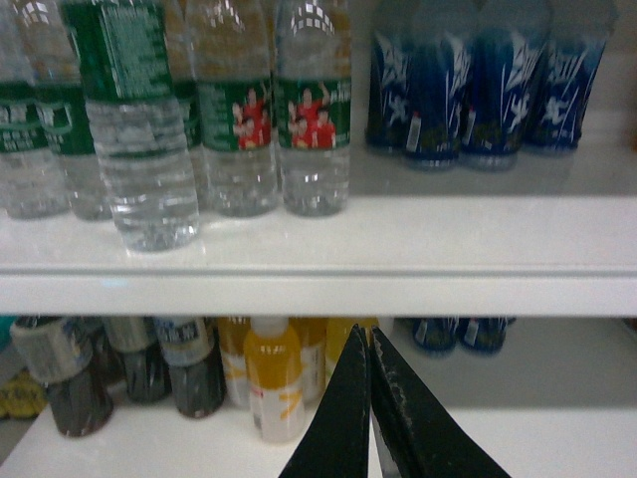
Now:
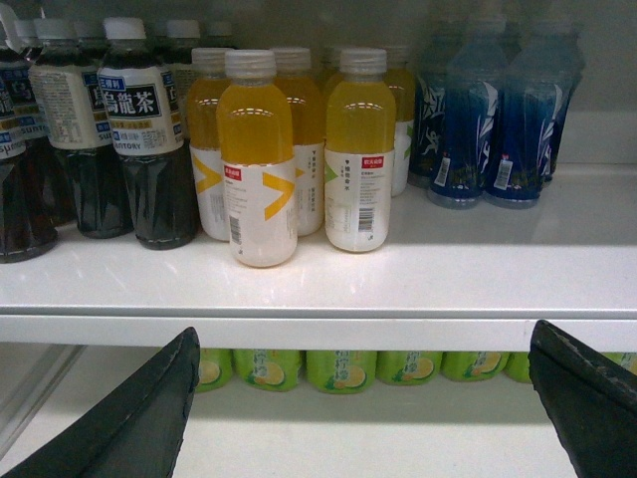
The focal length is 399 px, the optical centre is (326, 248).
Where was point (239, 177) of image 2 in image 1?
[261, 396]
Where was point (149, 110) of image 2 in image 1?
[192, 337]
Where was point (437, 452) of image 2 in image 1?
out of view
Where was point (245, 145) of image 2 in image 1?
[266, 377]
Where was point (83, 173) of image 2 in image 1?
[136, 364]
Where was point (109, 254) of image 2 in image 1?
[157, 424]
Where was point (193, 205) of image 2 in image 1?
[222, 384]
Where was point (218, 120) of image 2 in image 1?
[245, 354]
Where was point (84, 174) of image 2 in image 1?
[137, 365]
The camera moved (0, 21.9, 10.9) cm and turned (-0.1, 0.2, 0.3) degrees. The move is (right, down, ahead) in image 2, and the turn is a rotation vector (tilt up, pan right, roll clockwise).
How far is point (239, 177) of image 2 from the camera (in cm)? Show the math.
Same point in image 1: (261, 396)
Lens distortion: small
Without the rotation = (261, 396) rotated by (0.1, -0.2, -0.3) degrees = (260, 396)
Shift in y = 396 - 177 = 219 px
Pixels from centre = 396 - 248 = 148 px
Depth = (focal length * move down - pixels from centre * move ahead) / shift = (399 * 21.9 - 148 * 10.9) / 219 = (8738.1 - 1613.2) / 219 = 7124.9 / 219 = 32.5 cm
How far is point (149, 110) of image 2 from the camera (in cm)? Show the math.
Same point in image 1: (192, 337)
Lens distortion: small
Without the rotation = (192, 337) rotated by (0.1, -0.2, -0.3) degrees = (191, 337)
Shift in y = 337 - 110 = 227 px
Pixels from centre = 337 - 248 = 89 px
Depth = (focal length * move down - pixels from centre * move ahead) / shift = (399 * 21.9 - 89 * 10.9) / 227 = (8738.1 - 970.1) / 227 = 7768 / 227 = 34.2 cm
